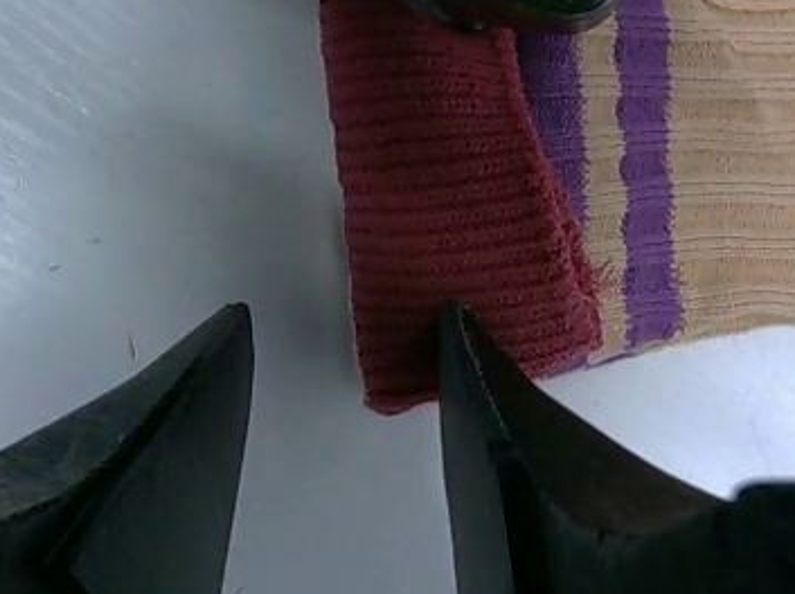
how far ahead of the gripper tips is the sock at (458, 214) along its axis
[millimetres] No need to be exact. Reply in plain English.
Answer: About 18 millimeters along the axis.
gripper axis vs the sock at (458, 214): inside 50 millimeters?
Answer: Yep
